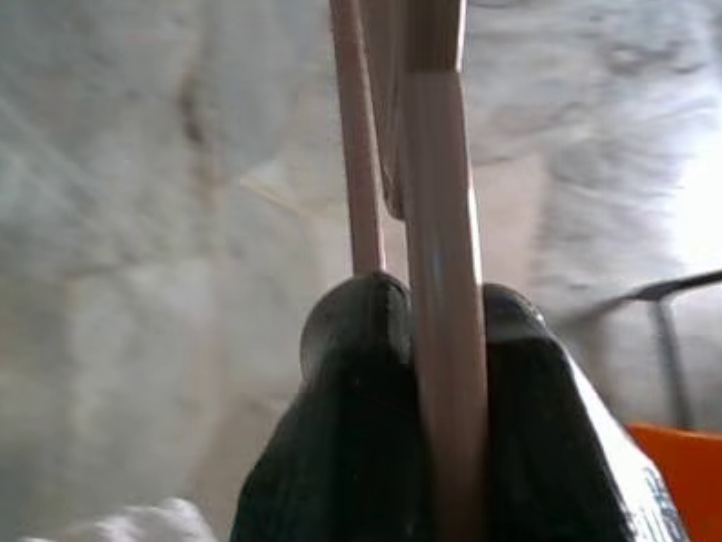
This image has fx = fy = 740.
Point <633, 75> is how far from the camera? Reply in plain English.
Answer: The camera depth at point <633, 75> is 117.9cm.
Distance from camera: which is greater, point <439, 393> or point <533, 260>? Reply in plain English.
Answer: In terms of distance to the camera, between point <439, 393> and point <533, 260> the larger belongs to point <533, 260>.
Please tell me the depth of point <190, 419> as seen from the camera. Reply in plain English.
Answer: The photo places point <190, 419> at a depth of 77.9cm.
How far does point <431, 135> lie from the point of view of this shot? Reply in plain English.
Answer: Point <431, 135> sits 6.7cm from the camera.
